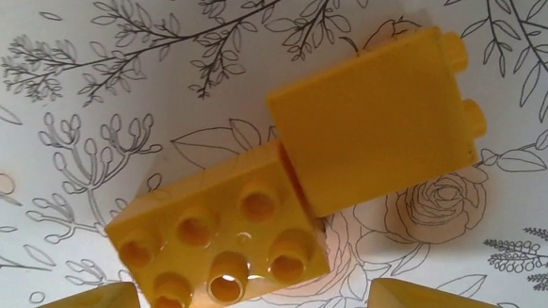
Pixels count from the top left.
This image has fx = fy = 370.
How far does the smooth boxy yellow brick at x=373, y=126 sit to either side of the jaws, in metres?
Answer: 0.026 m to the right.
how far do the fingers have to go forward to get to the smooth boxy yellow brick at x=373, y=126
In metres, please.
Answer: 0.007 m.
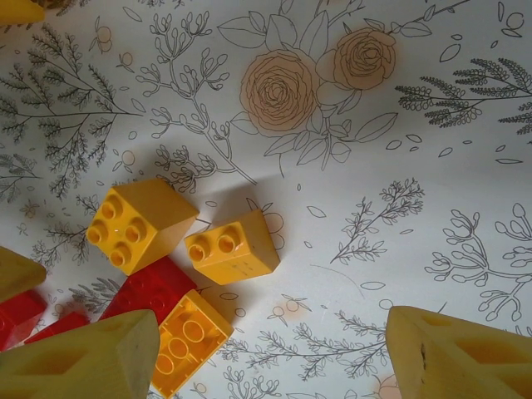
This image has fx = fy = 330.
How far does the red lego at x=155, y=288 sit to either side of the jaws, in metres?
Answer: 0.061 m to the left.
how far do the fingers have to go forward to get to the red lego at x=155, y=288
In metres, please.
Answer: 0.068 m.
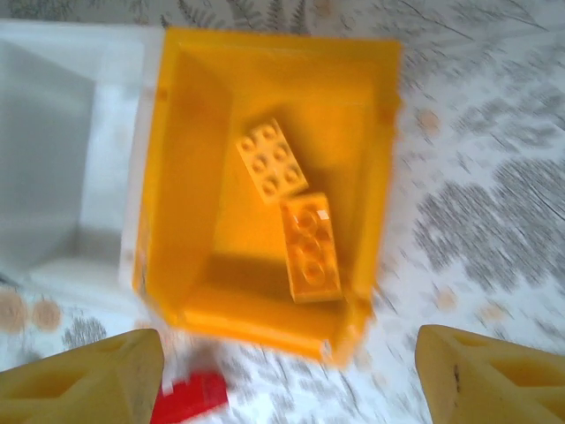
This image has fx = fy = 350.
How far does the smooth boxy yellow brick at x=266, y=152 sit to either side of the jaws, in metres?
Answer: 0.012 m to the left.
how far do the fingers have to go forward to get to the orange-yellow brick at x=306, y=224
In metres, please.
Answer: 0.127 m.
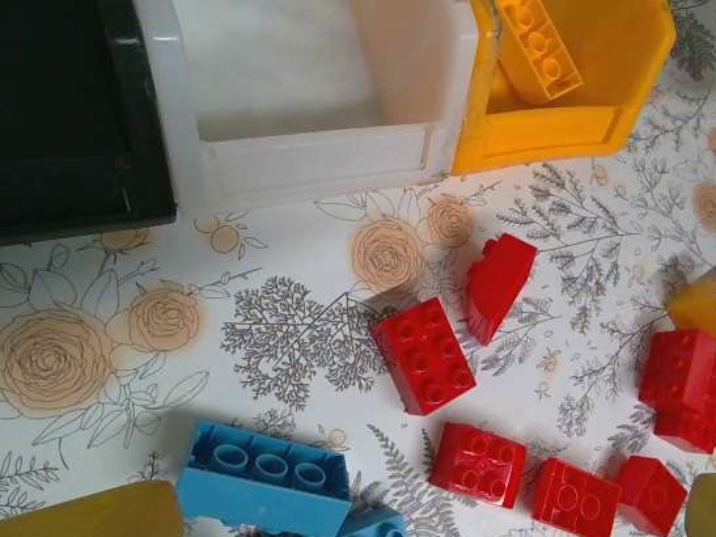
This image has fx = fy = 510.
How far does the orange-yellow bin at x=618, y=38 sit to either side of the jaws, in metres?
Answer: 0.102 m to the right.
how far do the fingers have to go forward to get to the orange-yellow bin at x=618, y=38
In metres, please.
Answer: 0.241 m.
